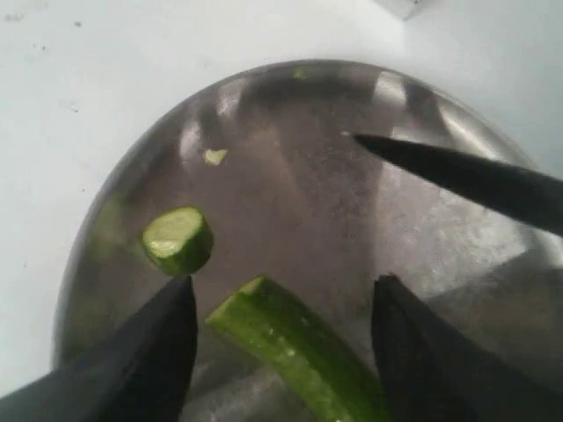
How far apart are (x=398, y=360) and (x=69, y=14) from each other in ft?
0.683

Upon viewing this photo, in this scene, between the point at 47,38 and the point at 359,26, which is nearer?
the point at 47,38

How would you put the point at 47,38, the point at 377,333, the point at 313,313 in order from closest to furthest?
the point at 377,333, the point at 313,313, the point at 47,38

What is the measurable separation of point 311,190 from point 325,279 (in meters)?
0.043

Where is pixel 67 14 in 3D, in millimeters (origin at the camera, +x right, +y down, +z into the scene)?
(-102, -85, 209)

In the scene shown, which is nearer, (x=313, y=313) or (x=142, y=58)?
(x=313, y=313)

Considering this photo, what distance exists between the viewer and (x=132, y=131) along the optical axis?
19.6 centimetres

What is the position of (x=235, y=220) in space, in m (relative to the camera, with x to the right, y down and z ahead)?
(-0.020, 0.013, 0.194)

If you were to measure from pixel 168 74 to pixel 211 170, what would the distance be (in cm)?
5.5

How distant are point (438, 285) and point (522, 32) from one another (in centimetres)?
20.8

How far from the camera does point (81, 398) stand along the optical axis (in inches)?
2.52

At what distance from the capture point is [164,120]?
0.651 feet

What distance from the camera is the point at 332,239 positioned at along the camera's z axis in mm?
205

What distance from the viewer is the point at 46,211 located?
17.4cm

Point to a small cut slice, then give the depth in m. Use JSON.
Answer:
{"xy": [178, 240], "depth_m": 0.172}

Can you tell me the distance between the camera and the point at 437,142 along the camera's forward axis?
243mm

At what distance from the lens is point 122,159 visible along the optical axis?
0.619 feet

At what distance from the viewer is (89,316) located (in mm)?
163
